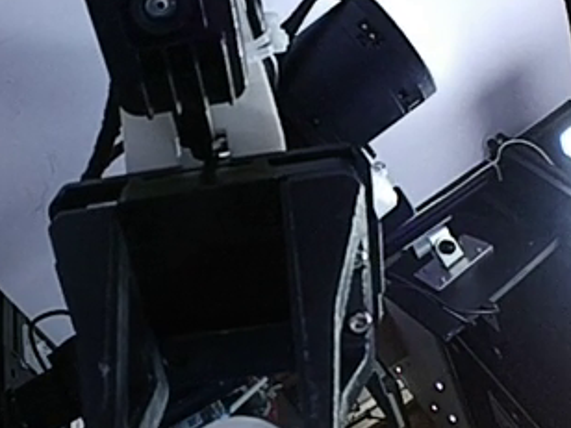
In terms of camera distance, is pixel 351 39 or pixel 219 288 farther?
pixel 351 39

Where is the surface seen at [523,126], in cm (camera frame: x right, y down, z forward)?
(38.8, -13.9, 98.0)

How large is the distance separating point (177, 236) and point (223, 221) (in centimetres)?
1.4

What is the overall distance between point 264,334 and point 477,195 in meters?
0.850

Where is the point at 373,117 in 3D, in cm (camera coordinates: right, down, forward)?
(3.6, -3.9, 25.7)

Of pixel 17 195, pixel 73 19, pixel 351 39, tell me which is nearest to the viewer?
pixel 351 39

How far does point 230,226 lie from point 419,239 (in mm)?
847

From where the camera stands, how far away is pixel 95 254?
0.529ft

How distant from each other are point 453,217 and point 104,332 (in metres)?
0.905

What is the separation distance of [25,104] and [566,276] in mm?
4255

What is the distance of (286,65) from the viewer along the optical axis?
0.256 meters

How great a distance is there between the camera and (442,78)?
88.2 centimetres

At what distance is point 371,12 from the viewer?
246 mm

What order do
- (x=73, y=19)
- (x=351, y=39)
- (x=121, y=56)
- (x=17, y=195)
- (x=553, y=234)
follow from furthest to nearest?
1. (x=553, y=234)
2. (x=17, y=195)
3. (x=73, y=19)
4. (x=351, y=39)
5. (x=121, y=56)

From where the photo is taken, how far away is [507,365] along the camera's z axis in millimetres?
5219

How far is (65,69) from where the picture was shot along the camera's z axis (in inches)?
27.16

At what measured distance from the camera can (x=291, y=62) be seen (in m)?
0.255

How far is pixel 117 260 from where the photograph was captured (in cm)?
16.1

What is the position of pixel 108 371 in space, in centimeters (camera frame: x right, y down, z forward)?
(-4.0, 3.6, 13.8)

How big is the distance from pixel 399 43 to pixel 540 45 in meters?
0.780

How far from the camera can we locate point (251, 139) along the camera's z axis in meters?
0.199

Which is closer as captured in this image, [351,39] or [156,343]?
[156,343]

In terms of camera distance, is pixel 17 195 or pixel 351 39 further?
pixel 17 195
